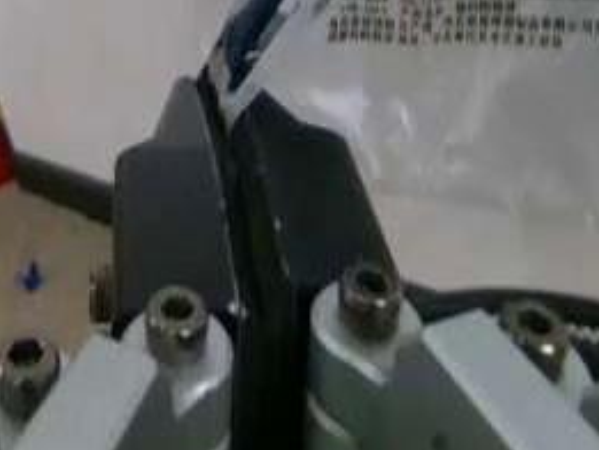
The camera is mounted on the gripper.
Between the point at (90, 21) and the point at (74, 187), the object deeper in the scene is the point at (74, 187).
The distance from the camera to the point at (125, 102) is 0.793 m.
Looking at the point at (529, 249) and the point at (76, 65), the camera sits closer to the point at (529, 249).
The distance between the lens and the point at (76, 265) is 0.891 m.
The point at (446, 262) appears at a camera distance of 0.637 m.
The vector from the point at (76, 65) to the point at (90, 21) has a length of 0.070 m.
